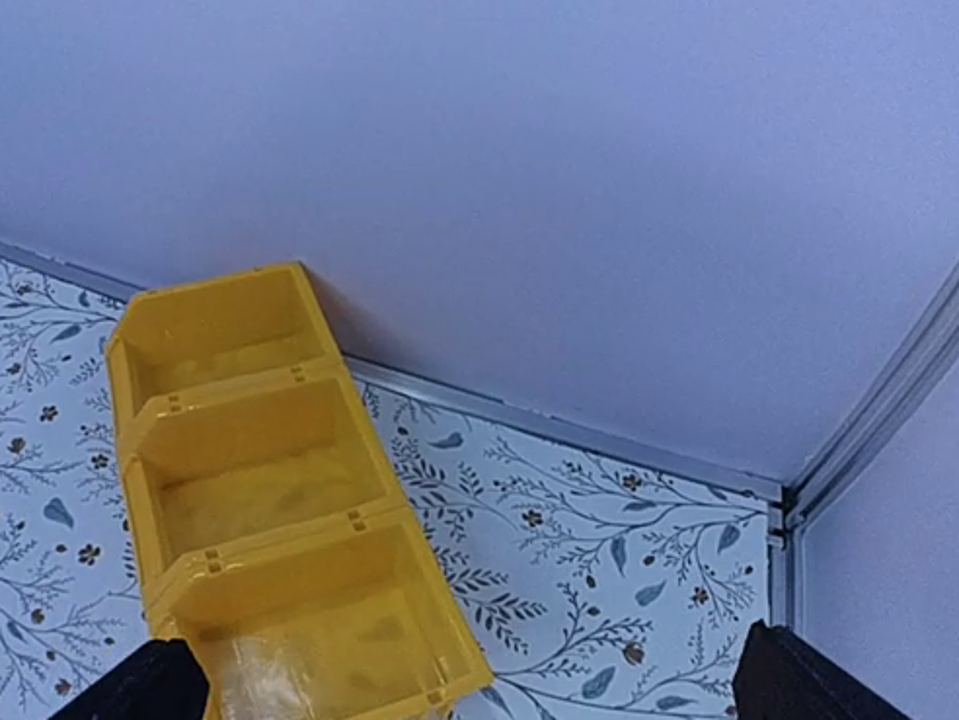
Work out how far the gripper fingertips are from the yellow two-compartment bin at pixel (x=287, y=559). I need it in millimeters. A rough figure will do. Measured from the fingertips, the yellow two-compartment bin at pixel (x=287, y=559) is 292mm away.
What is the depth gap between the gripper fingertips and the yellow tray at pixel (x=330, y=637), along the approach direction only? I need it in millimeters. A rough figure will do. Measured along the approach axis, the fingertips are short of the yellow tray at pixel (x=330, y=637) by 216mm.
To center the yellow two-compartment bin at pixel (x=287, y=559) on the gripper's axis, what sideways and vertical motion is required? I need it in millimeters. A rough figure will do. The sideways and vertical offset from the gripper's axis to the yellow two-compartment bin at pixel (x=287, y=559) is 98mm left and 179mm down.
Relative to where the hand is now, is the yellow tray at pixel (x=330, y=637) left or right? The yellow tray at pixel (x=330, y=637) lies to the gripper's left.
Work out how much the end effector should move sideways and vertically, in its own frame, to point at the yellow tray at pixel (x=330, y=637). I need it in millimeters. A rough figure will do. The alignment correction needed for the yellow tray at pixel (x=330, y=637) in the end effector's frame is 83mm left and 257mm down.
